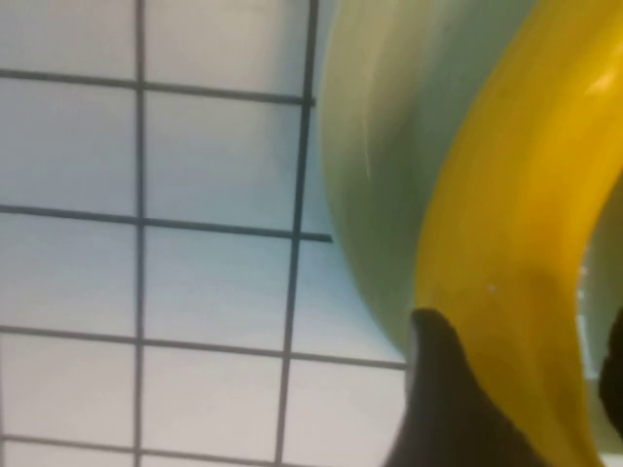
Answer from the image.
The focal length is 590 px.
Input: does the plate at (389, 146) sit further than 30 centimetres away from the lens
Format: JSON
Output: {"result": false}
